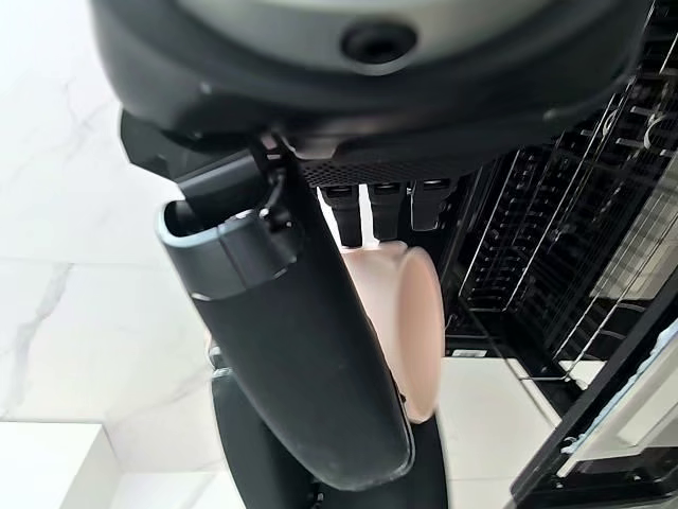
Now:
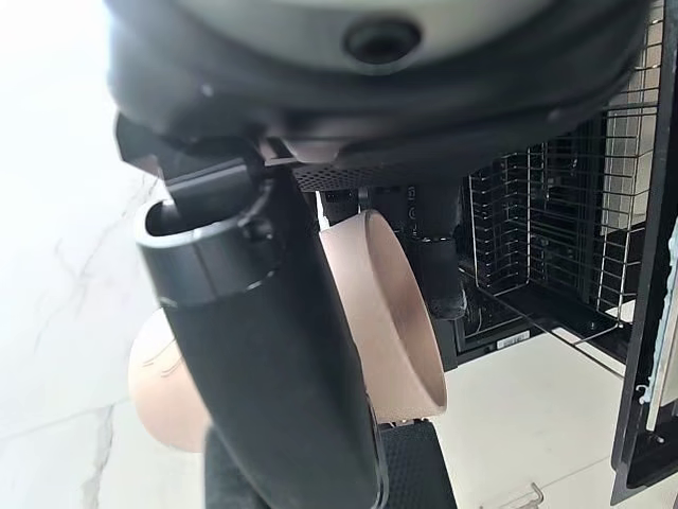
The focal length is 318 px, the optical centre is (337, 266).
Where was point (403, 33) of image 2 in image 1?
on the gripper
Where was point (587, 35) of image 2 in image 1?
on the gripper
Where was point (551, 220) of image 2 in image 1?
[551, 262]
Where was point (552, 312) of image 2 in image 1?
[513, 343]
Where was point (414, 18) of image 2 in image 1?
on the gripper
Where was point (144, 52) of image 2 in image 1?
on the gripper
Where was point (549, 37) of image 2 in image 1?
on the gripper
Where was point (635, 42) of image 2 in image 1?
on the gripper
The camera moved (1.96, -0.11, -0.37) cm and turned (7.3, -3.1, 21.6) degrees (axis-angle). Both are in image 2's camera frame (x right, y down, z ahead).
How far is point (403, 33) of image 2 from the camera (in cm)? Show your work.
Same point in image 1: it moves with the camera, so can't triangulate
Depth: about 4.2 cm
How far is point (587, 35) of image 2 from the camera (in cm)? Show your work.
Same point in image 1: it moves with the camera, so can't triangulate
Depth: about 4.3 cm
